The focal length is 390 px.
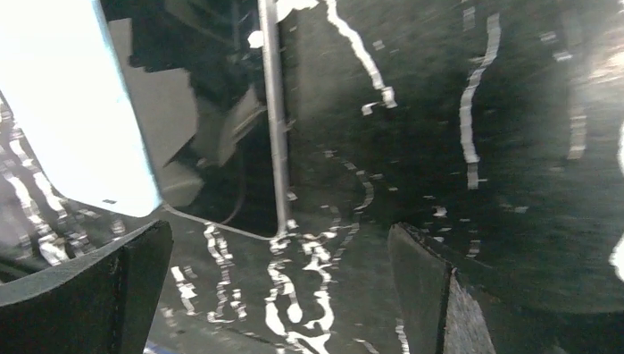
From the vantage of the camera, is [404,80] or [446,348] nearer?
[446,348]

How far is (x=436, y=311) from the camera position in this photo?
0.102m

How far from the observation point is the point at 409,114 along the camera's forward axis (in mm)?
128

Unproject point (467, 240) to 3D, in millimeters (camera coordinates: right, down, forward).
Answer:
(57, 24, 144)

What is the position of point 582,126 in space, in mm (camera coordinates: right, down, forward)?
(76, -14, 110)

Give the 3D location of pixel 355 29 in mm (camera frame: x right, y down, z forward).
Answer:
(13, -45, 120)

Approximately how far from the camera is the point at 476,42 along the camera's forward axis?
0.110 metres

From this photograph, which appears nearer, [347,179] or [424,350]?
[424,350]

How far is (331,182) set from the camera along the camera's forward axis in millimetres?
154

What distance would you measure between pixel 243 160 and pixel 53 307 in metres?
0.095

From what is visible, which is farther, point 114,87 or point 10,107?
point 10,107

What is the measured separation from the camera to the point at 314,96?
0.449 ft

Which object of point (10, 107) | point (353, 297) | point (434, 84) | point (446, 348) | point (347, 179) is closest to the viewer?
point (446, 348)

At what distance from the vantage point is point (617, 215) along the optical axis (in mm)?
119

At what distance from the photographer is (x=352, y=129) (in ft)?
0.454

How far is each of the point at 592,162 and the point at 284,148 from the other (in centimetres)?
10.1

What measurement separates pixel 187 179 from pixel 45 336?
0.112 meters

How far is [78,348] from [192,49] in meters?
0.103

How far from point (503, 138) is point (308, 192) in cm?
7.5

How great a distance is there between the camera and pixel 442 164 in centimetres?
13.2

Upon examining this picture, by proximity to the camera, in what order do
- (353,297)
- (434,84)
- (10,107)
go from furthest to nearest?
1. (10,107)
2. (353,297)
3. (434,84)

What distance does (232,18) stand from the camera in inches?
5.07
